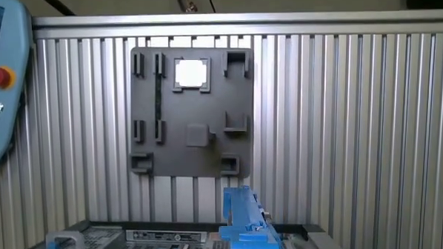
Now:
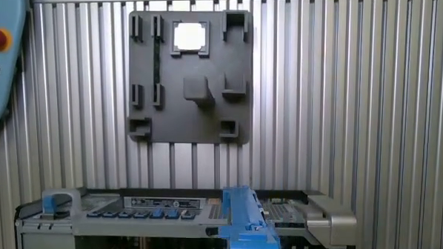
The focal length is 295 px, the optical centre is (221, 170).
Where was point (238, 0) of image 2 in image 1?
[239, 36]
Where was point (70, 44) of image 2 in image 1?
[72, 79]
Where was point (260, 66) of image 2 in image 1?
[261, 101]
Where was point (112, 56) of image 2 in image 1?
[114, 91]
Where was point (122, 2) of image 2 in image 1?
[124, 38]
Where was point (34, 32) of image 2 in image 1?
[37, 67]
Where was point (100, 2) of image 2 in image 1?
[102, 38]
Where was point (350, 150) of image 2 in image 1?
[350, 184]
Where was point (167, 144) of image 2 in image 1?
[168, 178]
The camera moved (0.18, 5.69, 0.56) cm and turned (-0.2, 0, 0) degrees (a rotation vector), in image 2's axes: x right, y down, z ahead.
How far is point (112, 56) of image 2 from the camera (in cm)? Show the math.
In image 1: (114, 91)
Lens distortion: small
Without the rotation = (114, 91) rotated by (0.2, 0, 0) degrees = (114, 90)
Parallax in y = 90 − 56 = 34 px
Pixels from centre = 90 − 170 = -80 px
Depth = (focal length × move down − pixels from centre × move ahead) ÷ parallax = (295 × 5.69 − (-80) × 0.56) ÷ 34 = (1678.55 − (-44.8)) ÷ 34 = 1723.35 ÷ 34 = 50.7 cm
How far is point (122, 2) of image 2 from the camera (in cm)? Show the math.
In image 1: (124, 38)
Lens distortion: small
Without the rotation = (124, 38) rotated by (0.2, 0, 0) degrees = (124, 37)
Parallax in y = 37 − 2 = 35 px
Pixels from centre = 37 − 170 = -133 px
Depth = (focal length × move down − pixels from centre × move ahead) ÷ parallax = (295 × 5.69 − (-133) × 0.56) ÷ 35 = (1678.55 − (-74.48)) ÷ 35 = 1753.03 ÷ 35 = 50.1 cm
